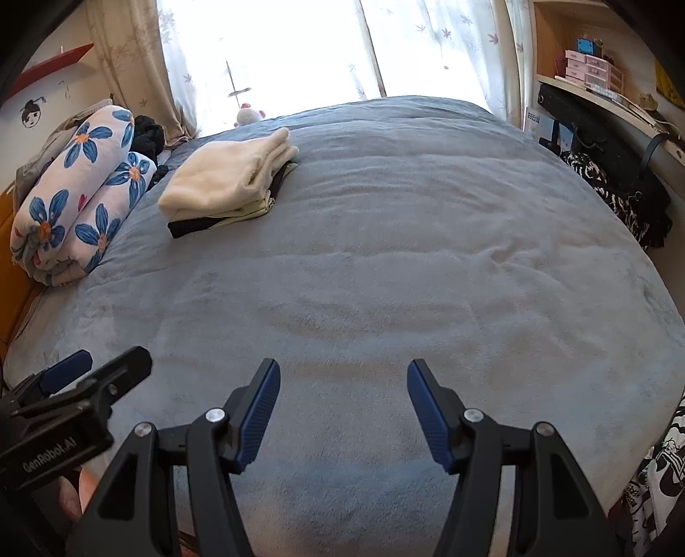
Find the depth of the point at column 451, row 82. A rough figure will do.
91 cm

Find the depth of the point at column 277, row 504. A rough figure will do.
17 cm

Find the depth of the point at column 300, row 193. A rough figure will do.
51 cm

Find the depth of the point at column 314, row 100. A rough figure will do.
108 cm

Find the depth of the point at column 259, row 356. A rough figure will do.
28 cm

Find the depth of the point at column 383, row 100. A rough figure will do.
96 cm

